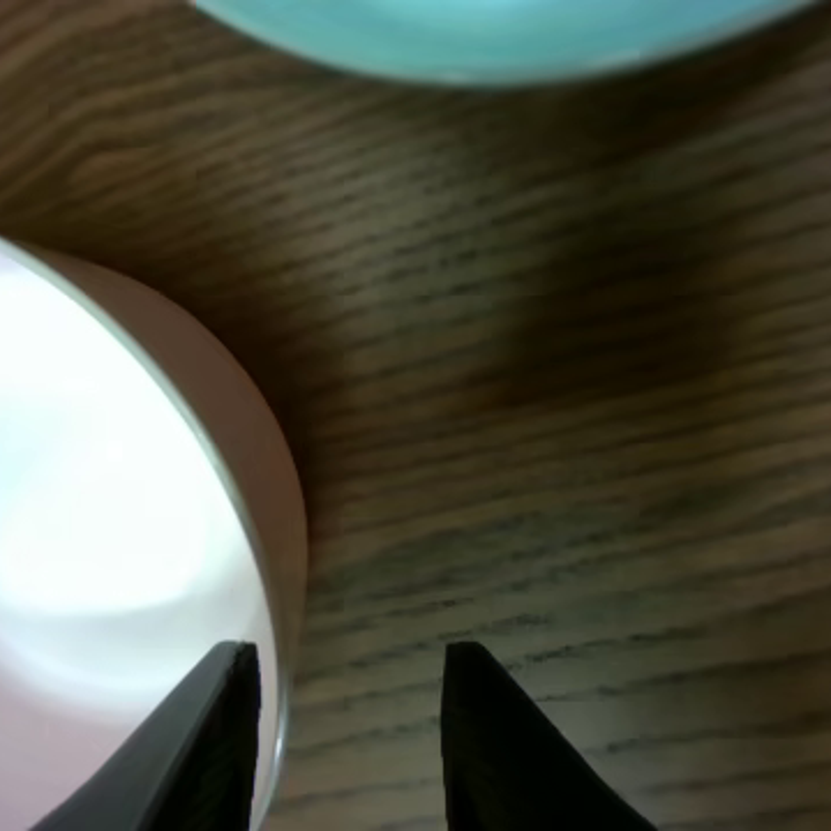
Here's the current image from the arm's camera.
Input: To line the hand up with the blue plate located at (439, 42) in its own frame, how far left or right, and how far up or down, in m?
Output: right 0.016m / up 0.075m
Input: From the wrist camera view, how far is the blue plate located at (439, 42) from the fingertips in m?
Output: 0.096m
